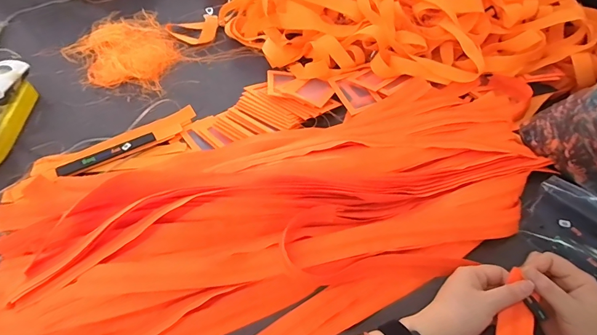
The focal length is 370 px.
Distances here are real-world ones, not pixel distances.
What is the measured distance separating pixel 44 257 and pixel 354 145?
40.2 cm

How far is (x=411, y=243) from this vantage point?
44.0 cm

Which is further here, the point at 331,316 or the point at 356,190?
the point at 356,190

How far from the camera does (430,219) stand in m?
0.451

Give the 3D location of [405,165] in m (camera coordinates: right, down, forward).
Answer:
(0.149, -0.003, 0.499)

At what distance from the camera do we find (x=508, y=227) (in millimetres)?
436

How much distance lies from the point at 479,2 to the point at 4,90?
804 millimetres

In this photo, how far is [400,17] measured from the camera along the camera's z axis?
0.660 m

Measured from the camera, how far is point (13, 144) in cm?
60.0

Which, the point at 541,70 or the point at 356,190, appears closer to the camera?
the point at 356,190

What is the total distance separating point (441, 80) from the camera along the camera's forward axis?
2.133 feet

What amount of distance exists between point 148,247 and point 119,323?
0.266ft

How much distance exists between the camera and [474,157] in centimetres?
50.2

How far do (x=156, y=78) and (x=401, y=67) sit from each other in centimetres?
44.5

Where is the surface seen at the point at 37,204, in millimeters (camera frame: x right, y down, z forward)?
(-335, 48, 492)

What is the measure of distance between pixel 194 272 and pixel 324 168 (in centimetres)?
20.0

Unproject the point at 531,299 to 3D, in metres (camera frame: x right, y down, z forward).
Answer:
(0.239, 0.135, 0.363)

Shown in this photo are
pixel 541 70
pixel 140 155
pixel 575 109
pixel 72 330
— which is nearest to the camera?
pixel 72 330

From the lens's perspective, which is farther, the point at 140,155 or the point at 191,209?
the point at 140,155

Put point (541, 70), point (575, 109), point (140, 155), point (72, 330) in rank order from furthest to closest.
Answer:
point (541, 70)
point (140, 155)
point (575, 109)
point (72, 330)

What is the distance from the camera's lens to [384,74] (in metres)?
0.638

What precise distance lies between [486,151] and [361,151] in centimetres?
18.1

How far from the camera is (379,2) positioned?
67.9 cm
